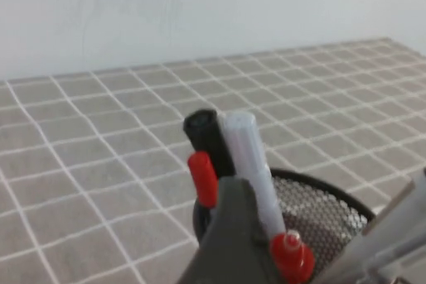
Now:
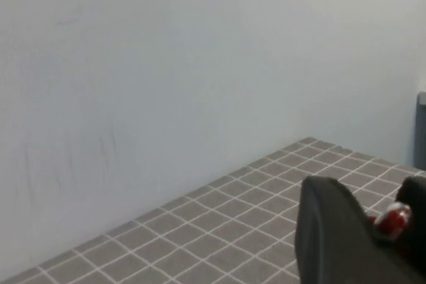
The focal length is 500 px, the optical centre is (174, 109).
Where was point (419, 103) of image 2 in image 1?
out of view
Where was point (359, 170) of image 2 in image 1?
out of view
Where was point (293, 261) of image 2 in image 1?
[350, 126]
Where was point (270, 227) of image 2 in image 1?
[330, 96]
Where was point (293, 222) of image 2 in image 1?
[355, 98]
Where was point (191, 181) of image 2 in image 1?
[254, 41]
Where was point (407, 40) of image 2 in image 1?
out of view
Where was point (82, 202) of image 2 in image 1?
[145, 23]
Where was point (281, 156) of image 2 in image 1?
[352, 46]
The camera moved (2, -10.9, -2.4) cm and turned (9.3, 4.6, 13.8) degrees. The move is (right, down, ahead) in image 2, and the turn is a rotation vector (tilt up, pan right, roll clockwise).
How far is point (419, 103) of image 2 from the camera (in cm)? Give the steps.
Same point in image 1: out of view, so can't triangulate
Depth ≈ 120.5 cm
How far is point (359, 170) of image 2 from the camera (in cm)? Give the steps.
Same point in image 1: out of view, so can't triangulate
Depth ≈ 79.9 cm
